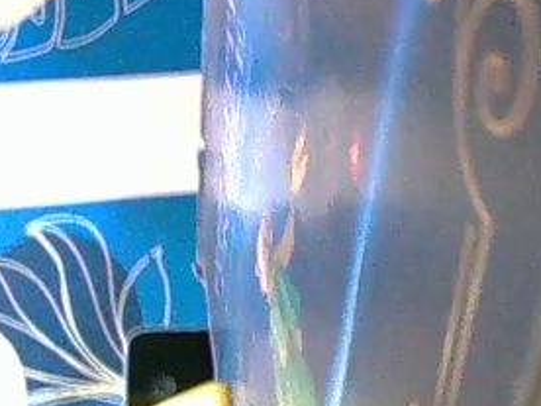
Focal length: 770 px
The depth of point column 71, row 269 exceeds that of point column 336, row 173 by 606 mm.
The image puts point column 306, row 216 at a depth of 111 mm.
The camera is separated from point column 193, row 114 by 716 mm.
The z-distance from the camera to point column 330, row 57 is 100 mm.
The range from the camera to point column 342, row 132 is 94 mm.
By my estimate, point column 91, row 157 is 714 mm from the camera.
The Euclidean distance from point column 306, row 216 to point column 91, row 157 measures 625 mm.
